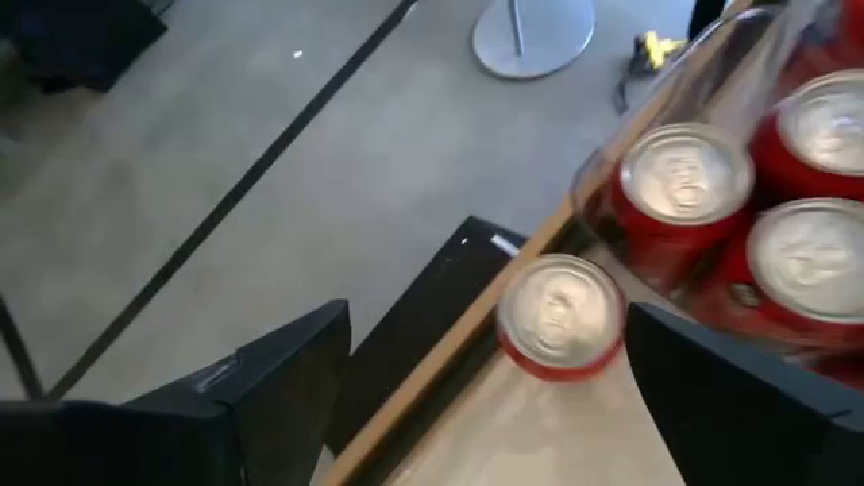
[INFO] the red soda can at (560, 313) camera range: 20.6 cm
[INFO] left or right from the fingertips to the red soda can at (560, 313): right
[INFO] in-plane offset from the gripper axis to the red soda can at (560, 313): right by 4.9 cm and down by 4.4 cm
